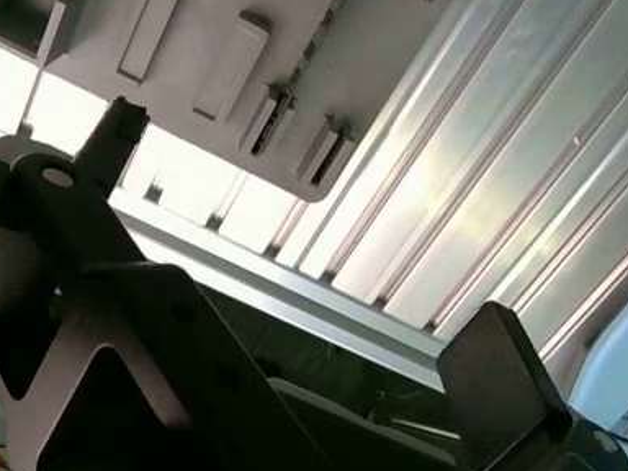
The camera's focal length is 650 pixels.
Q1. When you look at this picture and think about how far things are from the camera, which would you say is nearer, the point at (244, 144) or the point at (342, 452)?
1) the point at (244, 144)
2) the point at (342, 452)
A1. 2

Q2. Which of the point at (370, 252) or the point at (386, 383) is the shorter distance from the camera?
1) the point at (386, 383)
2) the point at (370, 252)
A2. 2

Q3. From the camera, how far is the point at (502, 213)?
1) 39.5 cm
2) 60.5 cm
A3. 1

